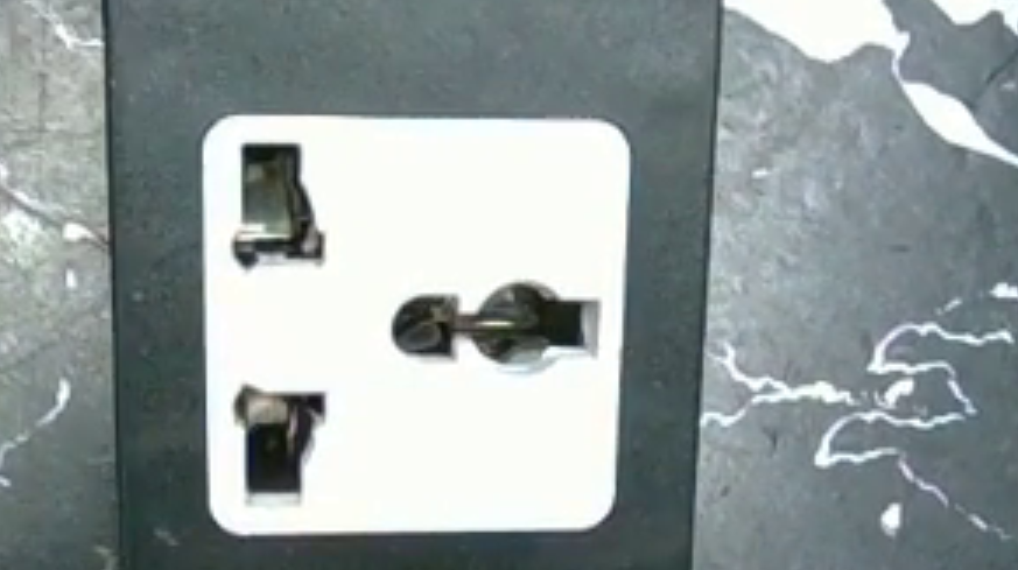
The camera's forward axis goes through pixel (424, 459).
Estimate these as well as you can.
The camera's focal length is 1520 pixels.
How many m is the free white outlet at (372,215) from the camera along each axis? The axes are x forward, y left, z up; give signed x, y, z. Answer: (0.118, 0.004, 0.019)
